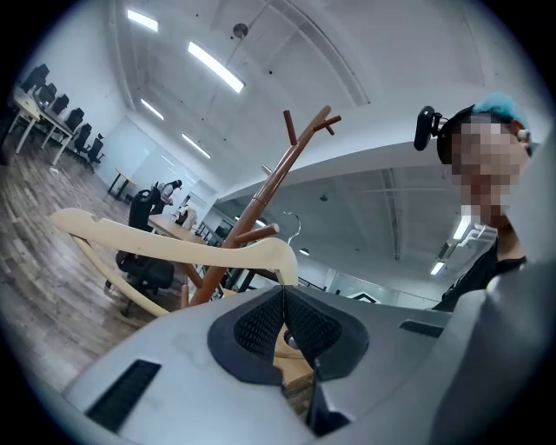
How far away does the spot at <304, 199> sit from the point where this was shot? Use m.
3.998 m
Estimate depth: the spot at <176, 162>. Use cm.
393.9 cm
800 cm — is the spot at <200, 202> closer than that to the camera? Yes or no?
yes
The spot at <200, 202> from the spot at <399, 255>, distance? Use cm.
763.8 cm
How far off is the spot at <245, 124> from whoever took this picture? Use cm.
281.4 cm
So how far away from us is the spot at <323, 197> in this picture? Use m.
2.951 m
